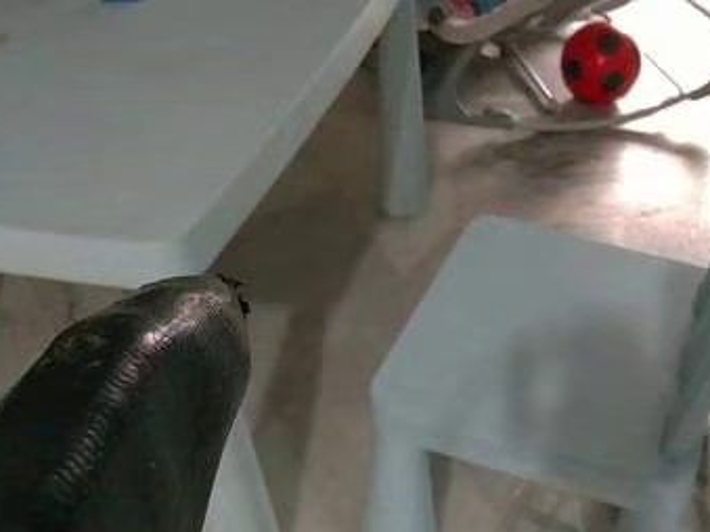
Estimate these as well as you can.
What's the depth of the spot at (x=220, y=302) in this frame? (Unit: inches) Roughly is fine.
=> 4 in
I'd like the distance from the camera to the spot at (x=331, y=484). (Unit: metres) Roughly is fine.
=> 0.96 m
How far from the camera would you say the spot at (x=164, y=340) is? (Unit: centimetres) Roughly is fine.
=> 8 cm
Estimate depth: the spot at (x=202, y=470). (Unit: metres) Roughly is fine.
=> 0.09 m
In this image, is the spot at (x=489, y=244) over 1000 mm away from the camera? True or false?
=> false
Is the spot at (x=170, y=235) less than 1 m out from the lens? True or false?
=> true
